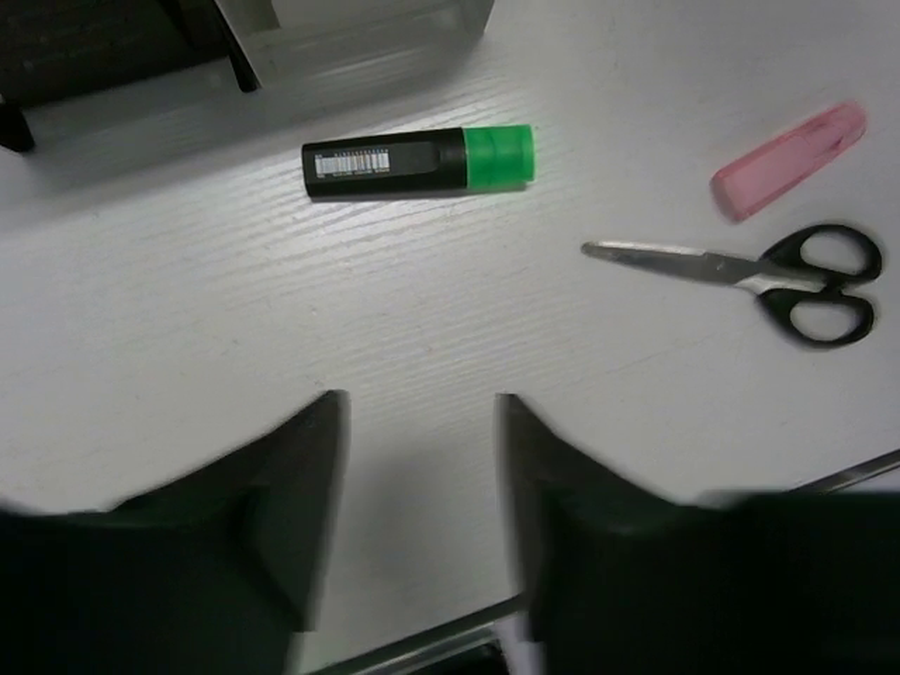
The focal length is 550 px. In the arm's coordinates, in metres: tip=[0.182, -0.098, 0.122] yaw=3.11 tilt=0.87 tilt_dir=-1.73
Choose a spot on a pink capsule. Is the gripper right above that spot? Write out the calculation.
Pink capsule: pixel (788, 159)
Where the gripper would land: (394, 372)
Gap right in the image ~ 0.193 m
Gap up in the image ~ 0.104 m
Image right, in the arm's axes = (cos(yaw), sin(yaw)) = (cos(3.11), sin(3.11)) = (-1.000, 0.032)
Image up, in the arm's axes = (-sin(yaw), cos(yaw)) = (-0.032, -1.000)
Move = gap right * image right + gap up * image up = 0.193 * (-1.000, 0.032) + 0.104 * (-0.032, -1.000) = (-0.196, -0.098) m
New position = tip + move = (0.182, -0.098) + (-0.196, -0.098) = (-0.014, -0.196) m
Length of the move = sqrt((-0.196)**2 + (-0.098)**2) = 0.219 m
Lined up (within 0.02 m)? 0.219 >= 0.02, so no
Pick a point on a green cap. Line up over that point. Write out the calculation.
Green cap: pixel (499, 158)
Where the gripper would land: (394, 372)
Gap right in the image ~ 0.046 m
Gap up in the image ~ 0.097 m
Image right, in the arm's axes = (cos(yaw), sin(yaw)) = (cos(3.11), sin(3.11)) = (-1.000, 0.032)
Image up, in the arm's axes = (-sin(yaw), cos(yaw)) = (-0.032, -1.000)
Move = gap right * image right + gap up * image up = 0.046 * (-1.000, 0.032) + 0.097 * (-0.032, -1.000) = (-0.049, -0.096) m
New position = tip + move = (0.182, -0.098) + (-0.049, -0.096) = (0.133, -0.194) m
Length of the move = sqrt((-0.049)**2 + (-0.096)**2) = 0.108 m
Lined up before the move (within 0.02 m)? 0.108 >= 0.02, so no
